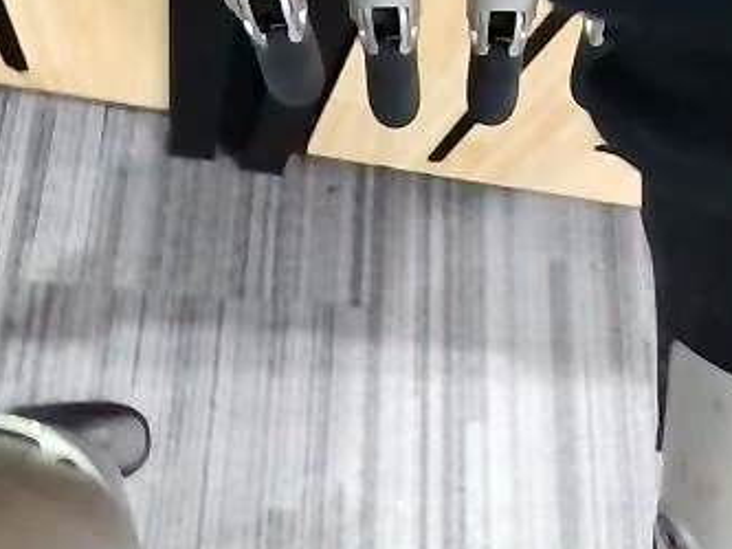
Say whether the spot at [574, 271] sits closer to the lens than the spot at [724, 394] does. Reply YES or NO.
NO

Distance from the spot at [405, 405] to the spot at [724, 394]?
Roughly 22.8 inches.

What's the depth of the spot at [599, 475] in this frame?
The depth is 26.6 inches.

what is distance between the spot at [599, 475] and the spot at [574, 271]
8.8 inches

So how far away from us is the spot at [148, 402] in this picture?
Looks like 23.4 inches.

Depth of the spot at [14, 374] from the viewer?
Depth: 22.7 inches.

